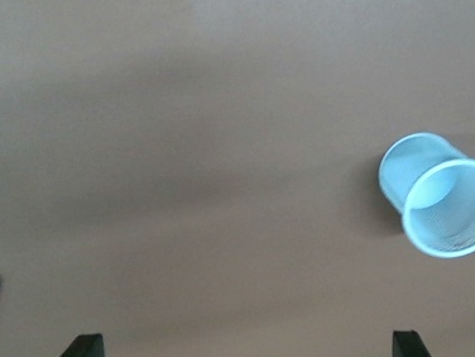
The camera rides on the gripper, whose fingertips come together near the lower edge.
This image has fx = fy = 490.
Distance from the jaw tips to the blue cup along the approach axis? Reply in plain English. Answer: 33.2 cm.
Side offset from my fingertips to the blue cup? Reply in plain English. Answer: 18.4 cm to the right, more or less.
